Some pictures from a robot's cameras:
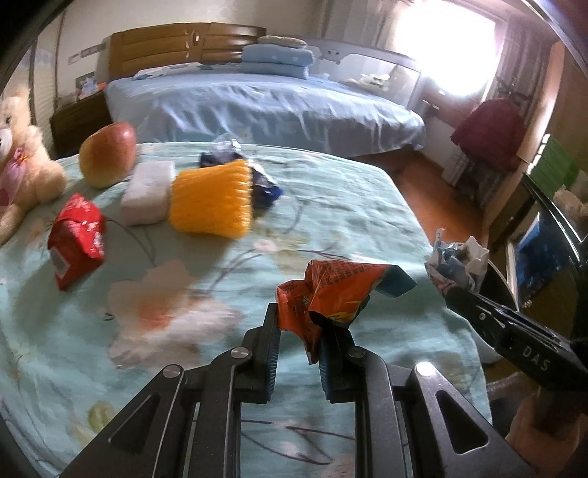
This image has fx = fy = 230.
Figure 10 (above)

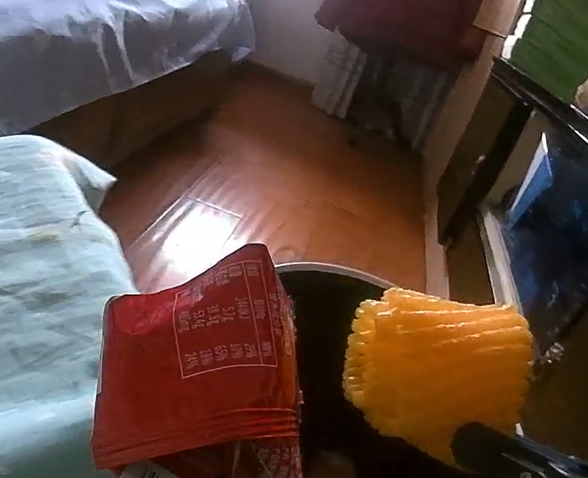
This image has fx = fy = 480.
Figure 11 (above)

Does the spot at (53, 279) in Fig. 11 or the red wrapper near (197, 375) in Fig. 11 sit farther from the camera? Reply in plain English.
I'd go with the spot at (53, 279) in Fig. 11.
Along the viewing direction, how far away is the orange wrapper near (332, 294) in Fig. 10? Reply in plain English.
Looks like 86 mm.
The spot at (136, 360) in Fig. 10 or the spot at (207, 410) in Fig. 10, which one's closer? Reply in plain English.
That's the spot at (207, 410) in Fig. 10.
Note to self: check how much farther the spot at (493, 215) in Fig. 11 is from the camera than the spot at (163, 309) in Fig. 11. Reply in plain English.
Close to 928 mm.
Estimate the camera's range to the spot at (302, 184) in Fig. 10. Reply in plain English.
I'd estimate 273 mm.
